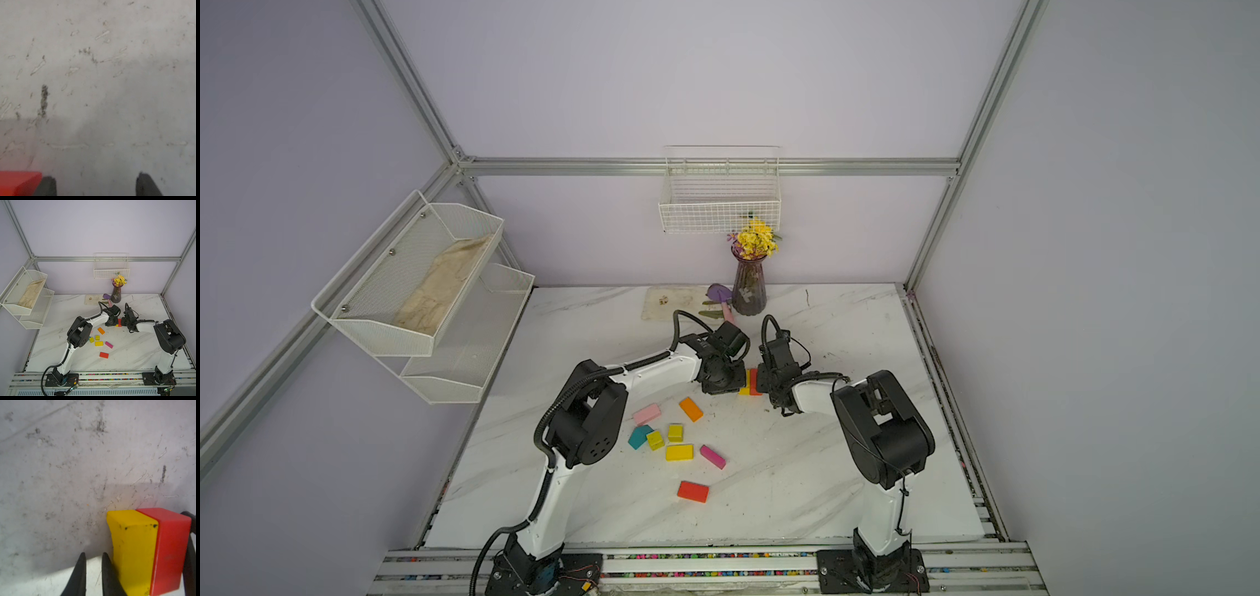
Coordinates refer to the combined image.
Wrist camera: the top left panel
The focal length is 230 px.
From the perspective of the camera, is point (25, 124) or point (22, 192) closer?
point (22, 192)

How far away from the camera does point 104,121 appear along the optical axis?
4.59 inches

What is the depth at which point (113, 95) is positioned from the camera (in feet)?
0.38

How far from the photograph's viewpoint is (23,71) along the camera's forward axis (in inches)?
4.88

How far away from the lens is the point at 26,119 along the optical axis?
0.12m

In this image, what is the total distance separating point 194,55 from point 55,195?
0.09m

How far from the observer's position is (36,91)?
0.12 metres

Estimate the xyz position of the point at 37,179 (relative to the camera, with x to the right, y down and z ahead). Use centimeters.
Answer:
(-2.7, 3.3, 11.0)

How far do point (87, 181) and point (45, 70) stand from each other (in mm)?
55

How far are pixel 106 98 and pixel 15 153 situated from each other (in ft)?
0.17

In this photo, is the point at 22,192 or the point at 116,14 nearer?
the point at 22,192

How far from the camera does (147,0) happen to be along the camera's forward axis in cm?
11.9

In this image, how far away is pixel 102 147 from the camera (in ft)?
0.38

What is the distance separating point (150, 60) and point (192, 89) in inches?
0.91

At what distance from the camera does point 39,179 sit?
0.11 meters

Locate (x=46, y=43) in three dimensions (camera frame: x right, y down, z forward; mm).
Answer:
(-28, -28, 124)

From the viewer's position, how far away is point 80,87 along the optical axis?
0.391ft

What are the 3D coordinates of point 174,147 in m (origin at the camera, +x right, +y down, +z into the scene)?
(0.035, 0.020, 0.112)

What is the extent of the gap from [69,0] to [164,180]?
3.84 inches

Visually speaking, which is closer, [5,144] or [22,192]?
[22,192]

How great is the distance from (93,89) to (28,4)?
0.06 metres
